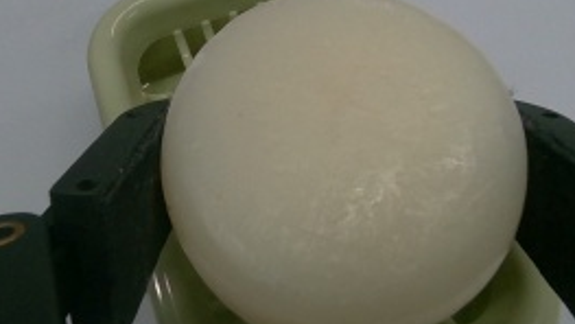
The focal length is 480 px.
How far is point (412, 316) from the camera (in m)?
0.067
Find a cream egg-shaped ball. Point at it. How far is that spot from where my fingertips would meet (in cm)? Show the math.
Where the fingertips would meet: at (324, 134), depth: about 11.4 cm
Cream egg-shaped ball: at (344, 141), depth: about 7.2 cm
Forward = object depth - fingertip depth = 7.2 - 11.4 = -4.2 cm
Right of the fingertips: about -0.1 cm
Down from the fingertips: about -0.2 cm
Straight-line distance = sqrt(forward^2 + right^2 + down^2) = sqrt((-4.2)^2 + (-0.1)^2 + (-0.2)^2) = 4.2 cm
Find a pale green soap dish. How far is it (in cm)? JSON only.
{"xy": [154, 31], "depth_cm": 13.7}
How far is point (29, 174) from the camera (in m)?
0.145
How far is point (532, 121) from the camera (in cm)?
8.6
